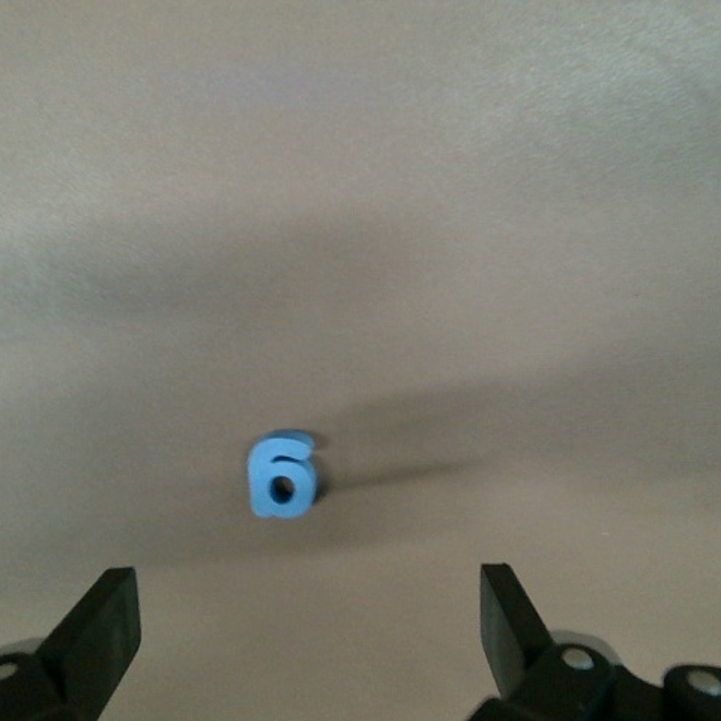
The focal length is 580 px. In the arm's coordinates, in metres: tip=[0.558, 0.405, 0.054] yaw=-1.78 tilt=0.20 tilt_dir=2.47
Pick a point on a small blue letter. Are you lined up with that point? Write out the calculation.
Small blue letter: at (283, 484)
Spot straight below the gripper: (332, 476)
Gap right in the image ≈ -0.020 m
Gap up in the image ≈ -0.004 m
Image right, in the arm's axes = (cos(yaw), sin(yaw)) = (cos(-1.78), sin(-1.78)) = (-0.208, -0.978)
Image up, in the arm's axes = (-sin(yaw), cos(yaw)) = (0.978, -0.208)
Move = gap right × image right + gap up × image up = -0.020 × (-0.208, -0.978) + (-0.004) × (0.978, -0.208) = (0.000, 0.020) m
New position = tip + move = (0.558, 0.405) + (0.000, 0.020) = (0.558, 0.425) m
Length of the move = √(0.000² + 0.020²) = 0.02000 m
Lined up (within 0.02 m)? 0.02000 ≥ 0.02, so no
